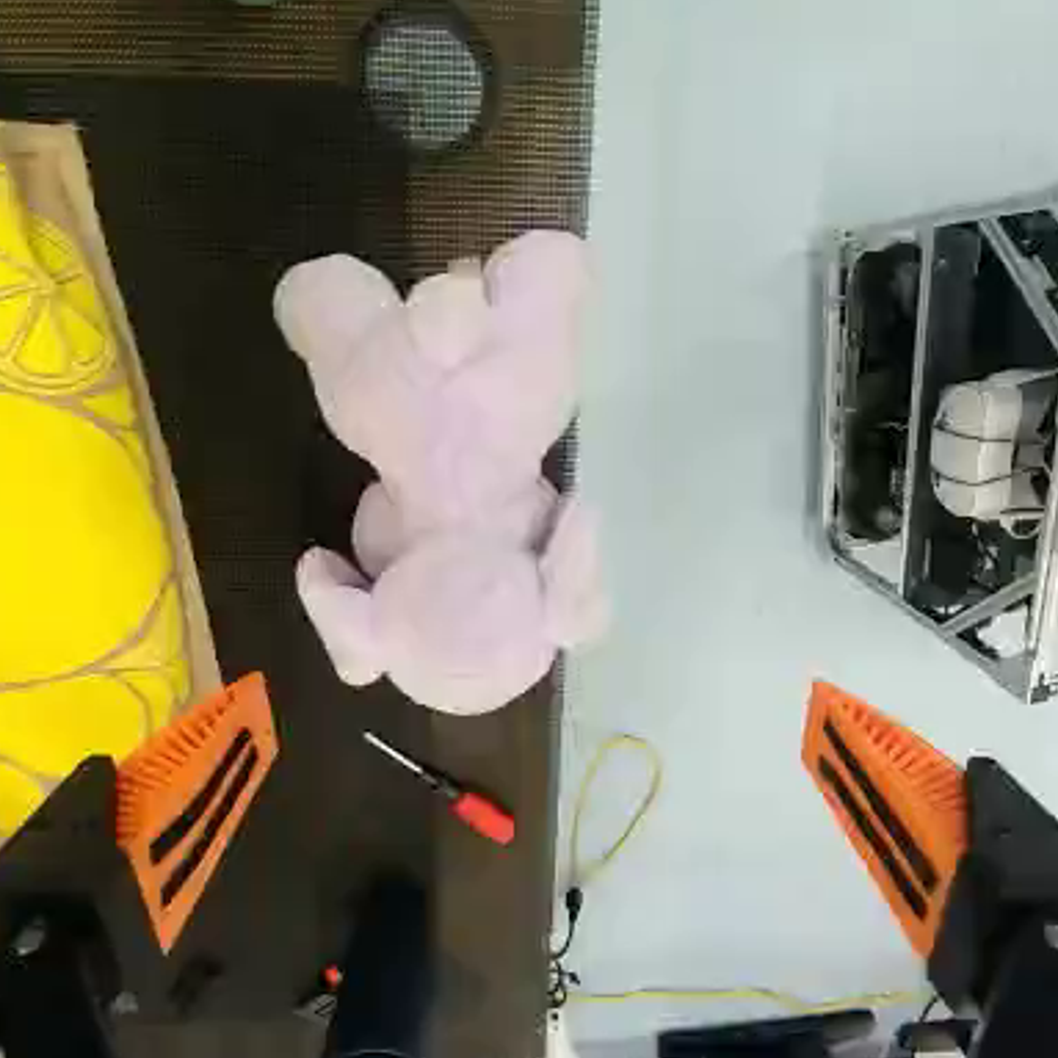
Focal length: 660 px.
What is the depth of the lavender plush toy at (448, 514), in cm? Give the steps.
True size ≈ 23.3 cm
Edge pixels: (430, 280), (464, 715)
Size in pixels = √((464 - 430)² + (715 - 280)²) = 436 px
Depth = focal length × true size / size in pixels = 660 × 23.3 / 436 = 35.3 cm
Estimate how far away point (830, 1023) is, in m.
1.723
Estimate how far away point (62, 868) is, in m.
0.109
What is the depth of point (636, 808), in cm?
142.5
